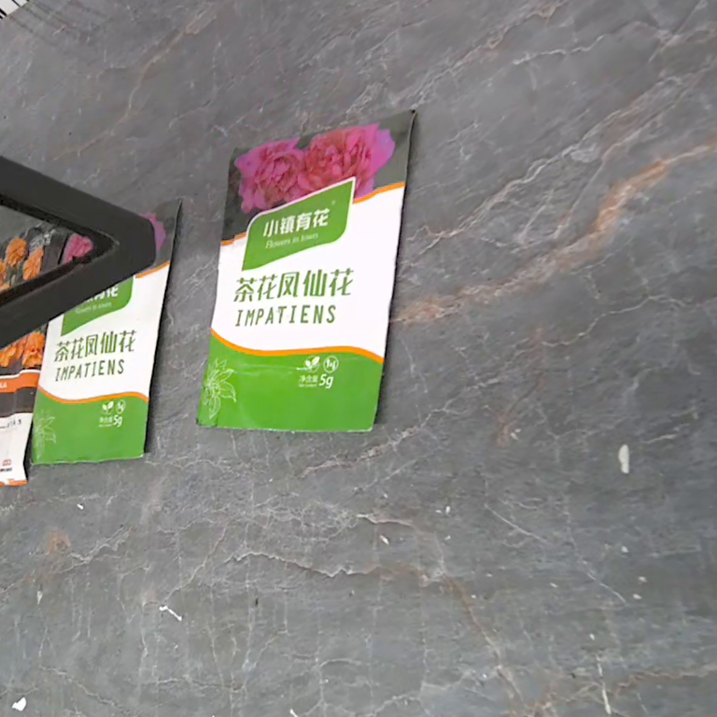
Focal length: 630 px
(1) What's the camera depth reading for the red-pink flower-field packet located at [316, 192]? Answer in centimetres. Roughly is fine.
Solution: About 31 cm
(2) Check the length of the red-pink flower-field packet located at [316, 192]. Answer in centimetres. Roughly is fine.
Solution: About 14 cm
